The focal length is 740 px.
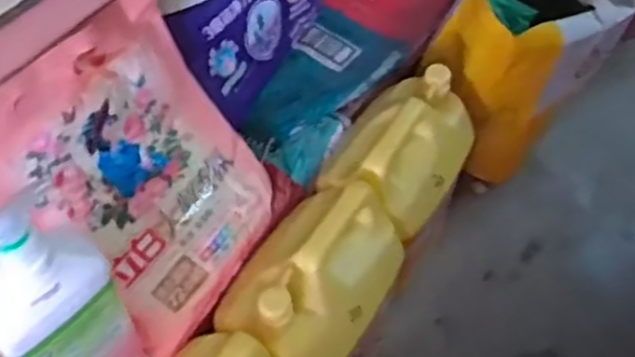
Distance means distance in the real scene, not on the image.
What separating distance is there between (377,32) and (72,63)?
1.453 ft

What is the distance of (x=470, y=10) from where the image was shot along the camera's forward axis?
87.8 centimetres

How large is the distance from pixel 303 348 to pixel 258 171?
0.666 feet

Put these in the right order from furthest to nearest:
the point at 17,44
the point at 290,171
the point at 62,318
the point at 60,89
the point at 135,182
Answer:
the point at 290,171, the point at 135,182, the point at 60,89, the point at 62,318, the point at 17,44

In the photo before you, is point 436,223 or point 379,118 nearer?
point 379,118

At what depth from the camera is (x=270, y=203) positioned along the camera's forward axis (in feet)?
2.612

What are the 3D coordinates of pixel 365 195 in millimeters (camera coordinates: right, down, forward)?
(49, 16, 741)

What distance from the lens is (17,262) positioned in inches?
20.20

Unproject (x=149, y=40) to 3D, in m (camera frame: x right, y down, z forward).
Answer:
(-0.164, -0.136, 0.716)

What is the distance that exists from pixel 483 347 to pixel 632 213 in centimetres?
32.8

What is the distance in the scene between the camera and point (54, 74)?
24.98 inches

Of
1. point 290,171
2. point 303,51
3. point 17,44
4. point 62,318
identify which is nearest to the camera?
point 17,44

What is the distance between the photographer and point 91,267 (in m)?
0.552

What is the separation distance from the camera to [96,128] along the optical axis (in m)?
0.692

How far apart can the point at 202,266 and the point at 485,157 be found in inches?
17.54

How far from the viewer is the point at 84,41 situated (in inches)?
25.46

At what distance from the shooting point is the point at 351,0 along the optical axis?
99.8 centimetres

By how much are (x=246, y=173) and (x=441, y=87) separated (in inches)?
9.45

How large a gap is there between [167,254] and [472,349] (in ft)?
1.366

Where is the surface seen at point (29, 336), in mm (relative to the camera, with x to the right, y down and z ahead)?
(-199, 108, 528)

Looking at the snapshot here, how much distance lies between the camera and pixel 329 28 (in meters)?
0.968

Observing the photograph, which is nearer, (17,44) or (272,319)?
(17,44)

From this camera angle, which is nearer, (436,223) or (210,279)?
(210,279)
